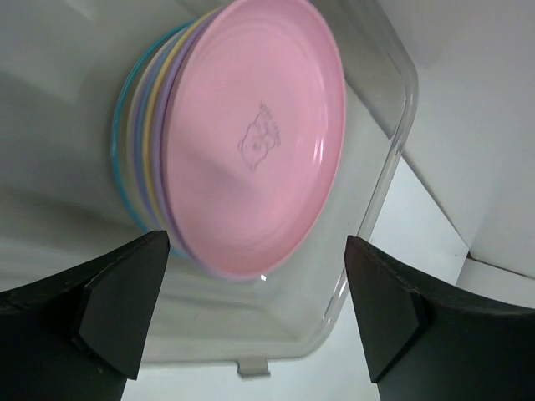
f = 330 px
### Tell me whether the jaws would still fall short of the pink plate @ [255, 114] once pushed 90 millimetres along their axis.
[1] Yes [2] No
1

